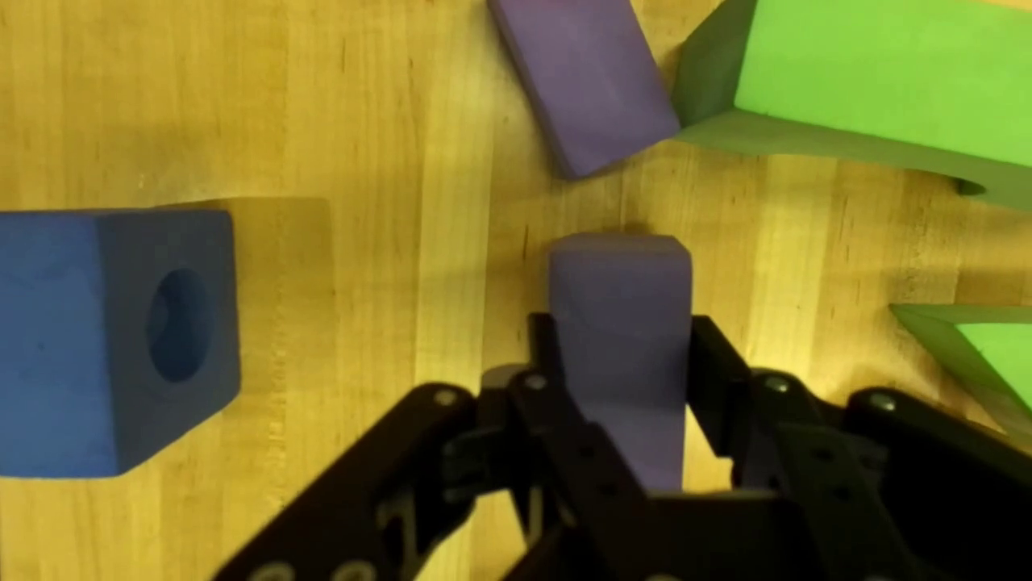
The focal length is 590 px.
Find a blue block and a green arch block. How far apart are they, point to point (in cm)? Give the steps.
Blue block: at (48, 338), depth ≈ 16.2 cm
Green arch block: at (886, 73), depth ≈ 15.2 cm
Gap in the image plane ≈ 23.3 cm
Depth gap = 16.2 - 15.2 = 1.0 cm
Distance = √(gap in the image plane² + depth gap²) = √(23.3² + 1.0²) = 23.3 cm
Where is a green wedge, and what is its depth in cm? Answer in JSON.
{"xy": [1000, 356], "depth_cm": 20.8}
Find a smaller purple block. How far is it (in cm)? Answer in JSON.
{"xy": [593, 81], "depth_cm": 19.2}
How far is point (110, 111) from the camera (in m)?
0.229
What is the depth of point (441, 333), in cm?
24.2
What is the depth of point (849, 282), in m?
0.241
